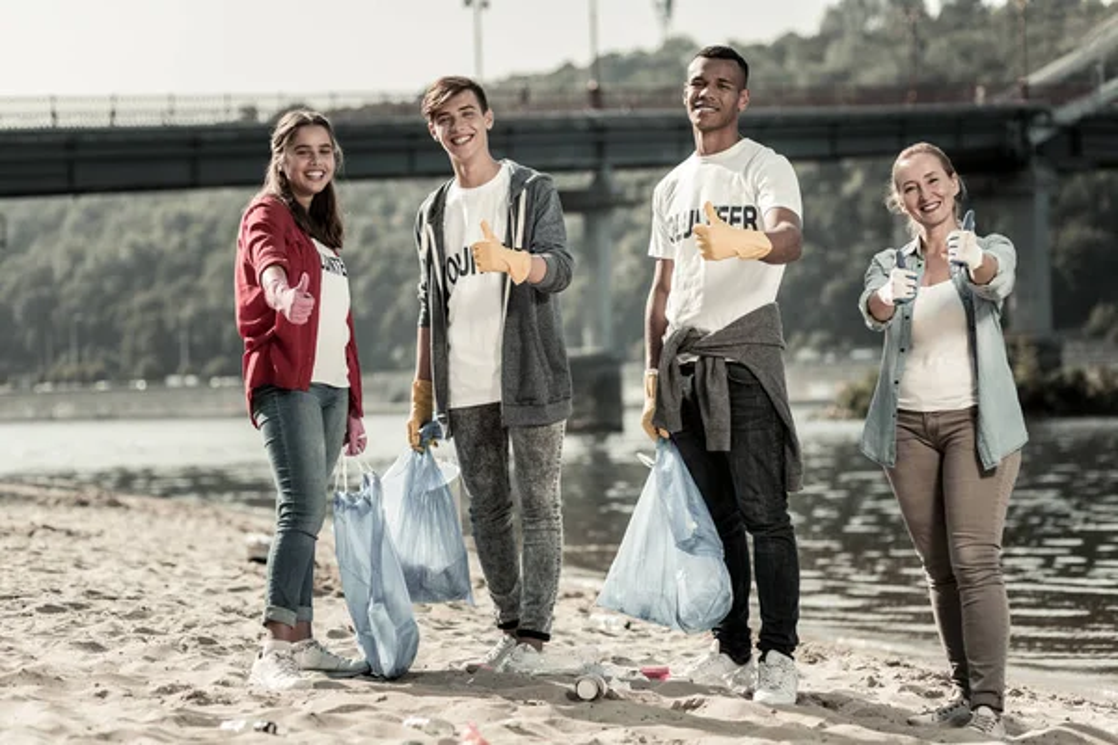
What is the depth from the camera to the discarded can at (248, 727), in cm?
572.3
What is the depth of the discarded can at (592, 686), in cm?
637.1
